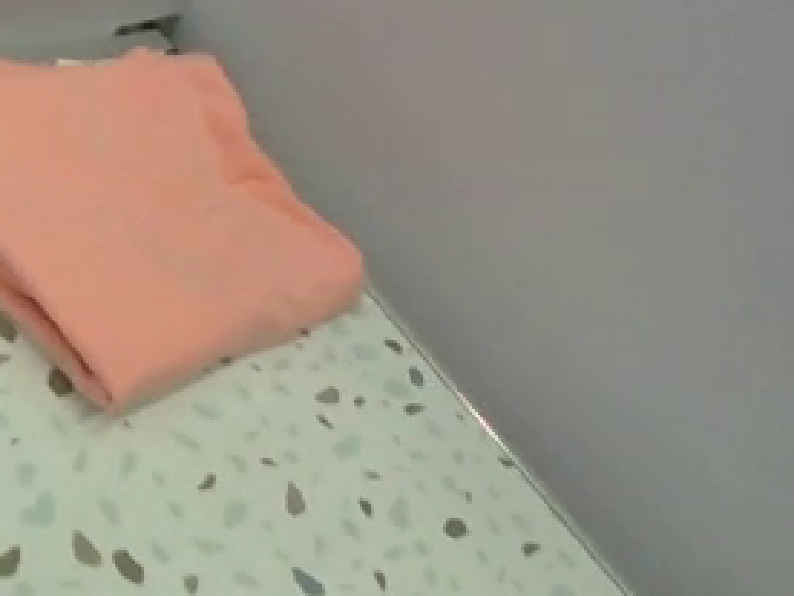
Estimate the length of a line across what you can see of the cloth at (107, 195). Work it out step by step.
True span ≈ 21.7 cm
Opposite edges: (9, 63), (228, 356)
Span in the image = √((228 - 9)² + (356 - 63)²) = 366 px
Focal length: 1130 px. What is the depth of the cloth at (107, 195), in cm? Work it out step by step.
Distance = focal length · true span / span in the image = 1130 · 21.7 / 366 = 67.0 cm
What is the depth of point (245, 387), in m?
0.671
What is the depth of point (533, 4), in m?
0.702
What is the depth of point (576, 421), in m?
0.791
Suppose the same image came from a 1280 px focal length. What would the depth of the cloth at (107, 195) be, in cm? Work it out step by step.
Distance = focal length · true span / span in the image = 1280 · 21.7 / 366 = 75.9 cm
